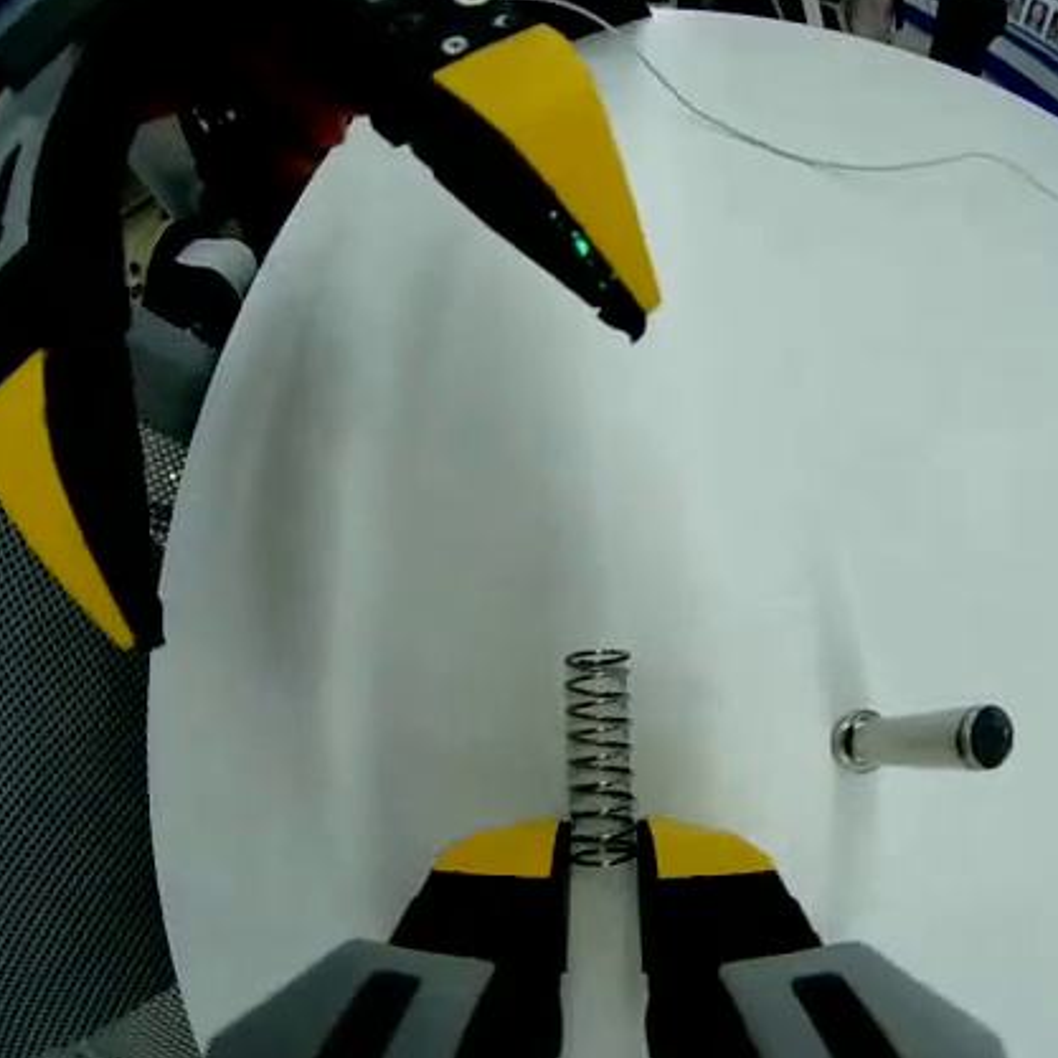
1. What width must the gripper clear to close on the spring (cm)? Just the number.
1.5
